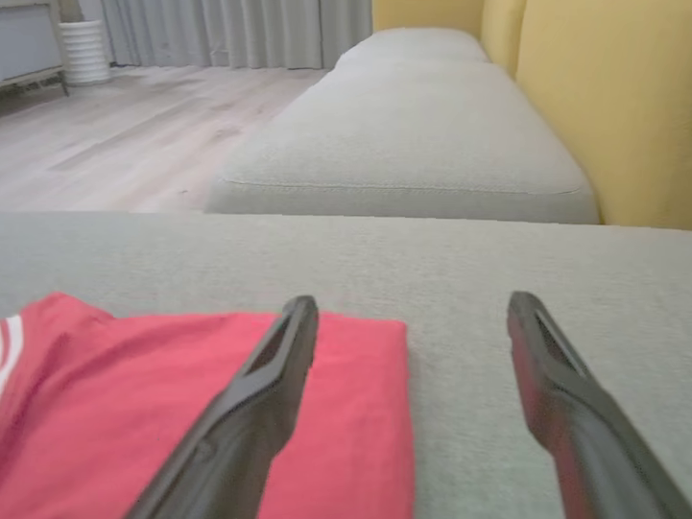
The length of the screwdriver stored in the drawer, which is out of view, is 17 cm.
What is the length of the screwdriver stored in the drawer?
It is 17 cm.
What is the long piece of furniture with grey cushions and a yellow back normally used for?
It is normally used for sitting or lounging.
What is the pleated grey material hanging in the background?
It is a curtain.
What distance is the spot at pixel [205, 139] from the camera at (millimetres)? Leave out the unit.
2111
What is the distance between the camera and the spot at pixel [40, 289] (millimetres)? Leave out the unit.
353
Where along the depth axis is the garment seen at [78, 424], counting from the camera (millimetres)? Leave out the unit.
205
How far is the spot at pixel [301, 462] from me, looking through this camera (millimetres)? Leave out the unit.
185
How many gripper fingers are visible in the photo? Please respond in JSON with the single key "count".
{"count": 2}
